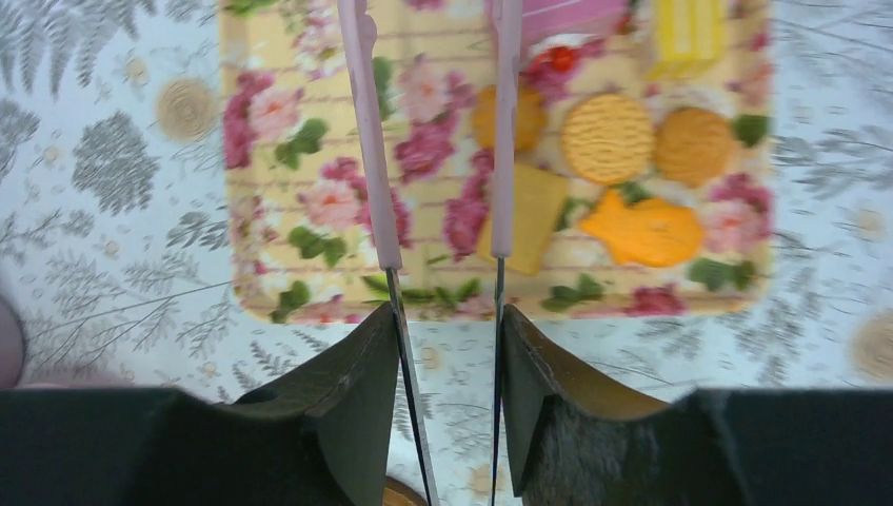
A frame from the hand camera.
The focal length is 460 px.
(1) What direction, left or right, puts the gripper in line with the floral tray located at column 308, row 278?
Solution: Easy: left.
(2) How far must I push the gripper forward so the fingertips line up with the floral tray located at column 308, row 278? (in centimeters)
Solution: 8.4 centimeters forward.
